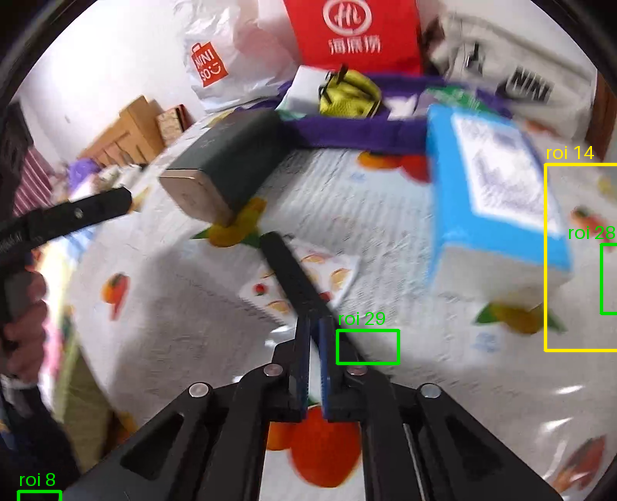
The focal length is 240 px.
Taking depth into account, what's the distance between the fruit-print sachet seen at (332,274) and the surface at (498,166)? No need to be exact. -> 13 cm
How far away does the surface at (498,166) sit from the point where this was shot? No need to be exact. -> 11 cm
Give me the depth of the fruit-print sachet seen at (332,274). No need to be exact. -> 16 cm
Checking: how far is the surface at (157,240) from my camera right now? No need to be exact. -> 23 cm
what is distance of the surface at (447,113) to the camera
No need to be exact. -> 14 cm
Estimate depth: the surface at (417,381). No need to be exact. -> 11 cm
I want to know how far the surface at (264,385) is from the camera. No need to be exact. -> 7 cm
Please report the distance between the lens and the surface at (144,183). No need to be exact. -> 33 cm
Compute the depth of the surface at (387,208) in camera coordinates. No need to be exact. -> 18 cm
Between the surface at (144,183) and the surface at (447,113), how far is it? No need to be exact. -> 46 cm
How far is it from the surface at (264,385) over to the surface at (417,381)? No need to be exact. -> 9 cm
